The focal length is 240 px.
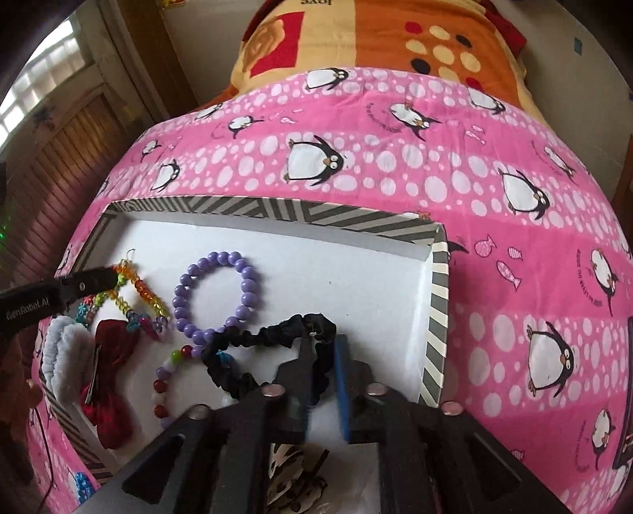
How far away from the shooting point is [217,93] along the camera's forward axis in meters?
0.502

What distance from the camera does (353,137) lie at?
19.2 cm

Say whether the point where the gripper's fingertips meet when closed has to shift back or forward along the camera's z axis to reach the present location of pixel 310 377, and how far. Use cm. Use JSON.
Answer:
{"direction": "back", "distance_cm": 4.1}

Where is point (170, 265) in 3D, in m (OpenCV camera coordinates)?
(-0.122, -0.012, 0.176)

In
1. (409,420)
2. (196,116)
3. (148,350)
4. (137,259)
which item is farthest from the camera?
(196,116)

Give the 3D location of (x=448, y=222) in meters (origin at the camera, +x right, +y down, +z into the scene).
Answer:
(0.095, -0.042, 0.156)

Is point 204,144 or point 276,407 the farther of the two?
point 204,144

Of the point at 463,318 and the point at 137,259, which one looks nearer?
the point at 463,318

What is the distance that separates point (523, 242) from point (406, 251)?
0.102 metres

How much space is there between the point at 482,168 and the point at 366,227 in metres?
0.135

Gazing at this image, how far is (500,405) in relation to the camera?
99mm

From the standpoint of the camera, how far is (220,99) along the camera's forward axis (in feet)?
1.189

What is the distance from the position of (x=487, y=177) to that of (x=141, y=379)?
319mm

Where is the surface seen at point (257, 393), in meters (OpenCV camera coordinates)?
(-0.021, 0.039, 0.076)

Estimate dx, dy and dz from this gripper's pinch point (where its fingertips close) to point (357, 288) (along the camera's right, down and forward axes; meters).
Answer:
(0.022, -0.032, 0.015)

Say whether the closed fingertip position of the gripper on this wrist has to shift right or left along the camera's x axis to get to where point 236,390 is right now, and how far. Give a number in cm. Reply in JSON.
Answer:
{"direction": "left", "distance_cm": 4.3}

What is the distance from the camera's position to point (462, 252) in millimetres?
145

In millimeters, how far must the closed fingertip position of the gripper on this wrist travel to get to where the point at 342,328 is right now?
17

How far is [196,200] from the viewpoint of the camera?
0.159 meters

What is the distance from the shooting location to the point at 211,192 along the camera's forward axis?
0.212 meters

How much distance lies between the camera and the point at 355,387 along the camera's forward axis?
8.2 centimetres

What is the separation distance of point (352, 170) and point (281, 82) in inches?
7.36

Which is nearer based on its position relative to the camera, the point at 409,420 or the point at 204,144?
the point at 409,420

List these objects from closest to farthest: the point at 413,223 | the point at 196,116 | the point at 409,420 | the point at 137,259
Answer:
the point at 409,420 < the point at 413,223 < the point at 137,259 < the point at 196,116

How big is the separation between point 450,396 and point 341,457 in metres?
0.067

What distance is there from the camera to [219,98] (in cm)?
36.4

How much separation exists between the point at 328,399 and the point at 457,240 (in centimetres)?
13.3
